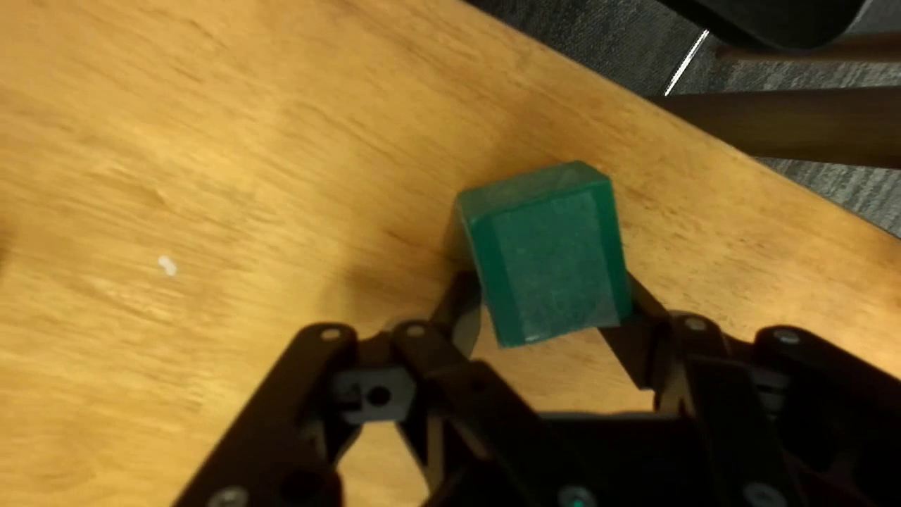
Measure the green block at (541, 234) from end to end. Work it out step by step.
True size ≈ 4.7 cm
Endpoints: (528, 172), (562, 334)
Apparent size = sqrt((562 - 528)^2 + (334 - 172)^2) = 166 px
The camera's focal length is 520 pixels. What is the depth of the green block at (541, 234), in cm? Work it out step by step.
Distance from the camera = focal length * true size / apparent size = 520 * 4.7 / 166 = 14.7 cm
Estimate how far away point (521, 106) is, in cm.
14.8
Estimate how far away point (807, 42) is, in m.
0.160
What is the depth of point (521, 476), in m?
0.072
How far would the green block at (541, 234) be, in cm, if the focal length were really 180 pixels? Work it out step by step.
Distance from the camera = focal length * true size / apparent size = 180 * 4.7 / 166 = 5.1 cm
